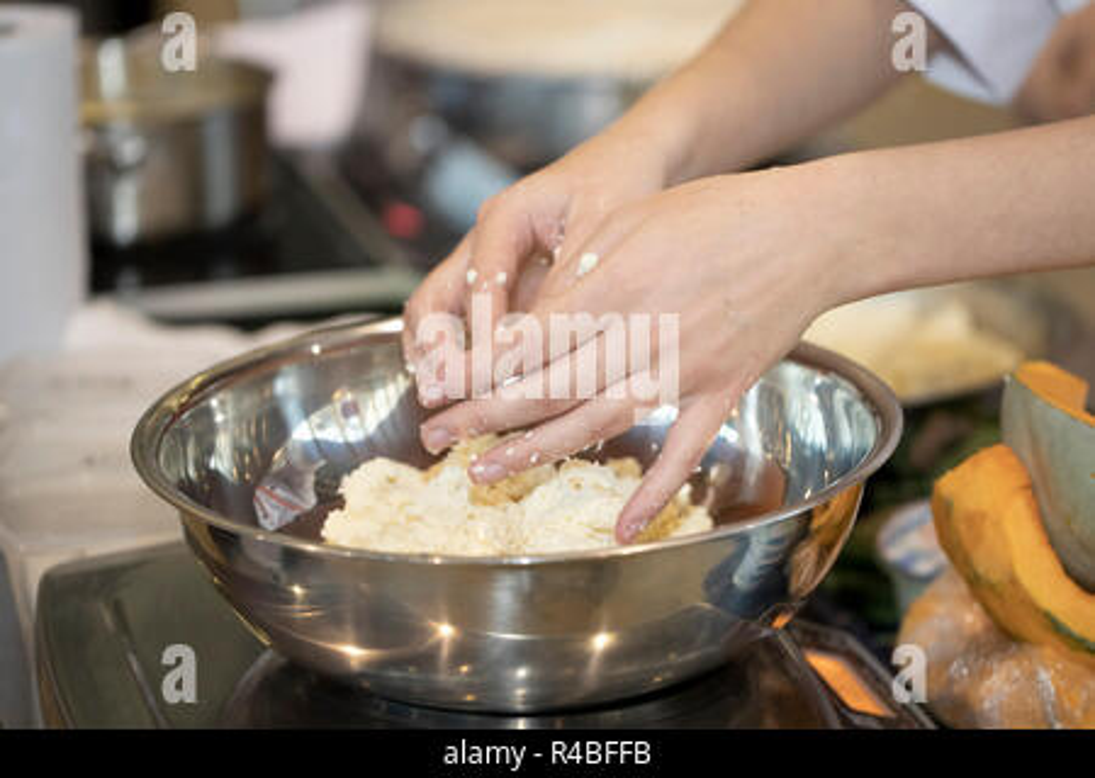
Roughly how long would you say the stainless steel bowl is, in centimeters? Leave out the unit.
29.6
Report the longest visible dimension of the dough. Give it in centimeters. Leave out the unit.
17.4
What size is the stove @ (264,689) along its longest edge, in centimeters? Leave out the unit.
40.9
